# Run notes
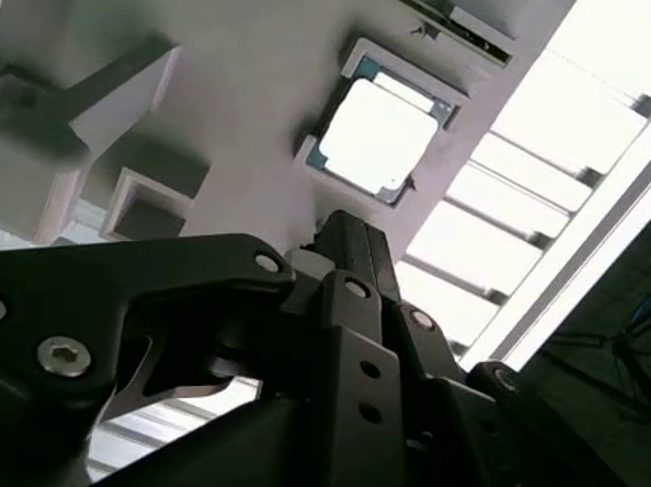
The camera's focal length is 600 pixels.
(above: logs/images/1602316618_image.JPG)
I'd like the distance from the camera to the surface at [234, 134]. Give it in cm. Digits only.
28.7

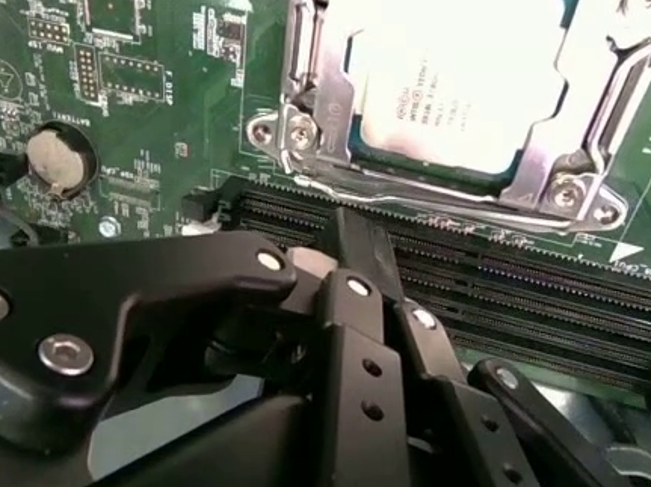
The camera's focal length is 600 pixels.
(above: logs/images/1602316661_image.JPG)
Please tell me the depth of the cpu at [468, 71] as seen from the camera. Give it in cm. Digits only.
14.2

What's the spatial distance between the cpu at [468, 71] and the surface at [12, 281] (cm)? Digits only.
10.8

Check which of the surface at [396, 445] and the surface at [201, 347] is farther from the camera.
surface at [201, 347]

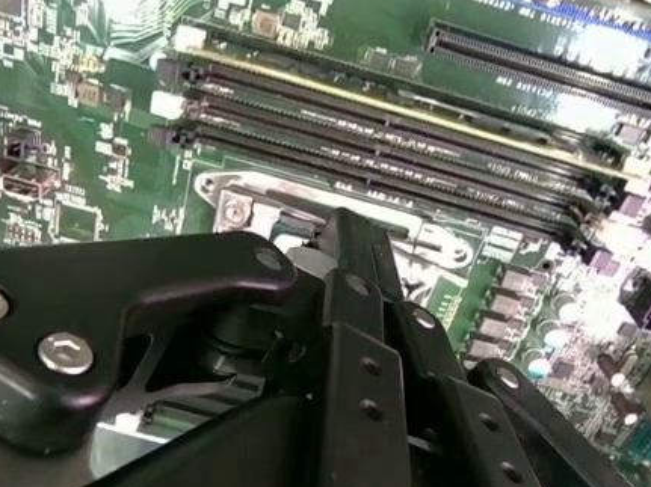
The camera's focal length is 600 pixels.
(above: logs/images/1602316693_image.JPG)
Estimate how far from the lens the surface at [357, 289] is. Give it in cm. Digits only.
12.2

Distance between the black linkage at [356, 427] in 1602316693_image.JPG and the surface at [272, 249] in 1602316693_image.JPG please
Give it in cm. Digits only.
5.0

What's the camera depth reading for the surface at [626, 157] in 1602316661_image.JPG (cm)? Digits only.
15.0

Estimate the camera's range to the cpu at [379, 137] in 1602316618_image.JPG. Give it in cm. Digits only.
27.2

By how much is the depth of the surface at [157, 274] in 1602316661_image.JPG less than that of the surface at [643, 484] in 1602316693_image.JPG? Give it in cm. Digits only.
15.9

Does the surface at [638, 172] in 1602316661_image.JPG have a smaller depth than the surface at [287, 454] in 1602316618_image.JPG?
no

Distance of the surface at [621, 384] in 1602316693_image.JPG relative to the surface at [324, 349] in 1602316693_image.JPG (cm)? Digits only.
19.5

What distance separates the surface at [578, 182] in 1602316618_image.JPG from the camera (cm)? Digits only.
30.5

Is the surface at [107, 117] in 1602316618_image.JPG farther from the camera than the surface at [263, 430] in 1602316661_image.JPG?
yes

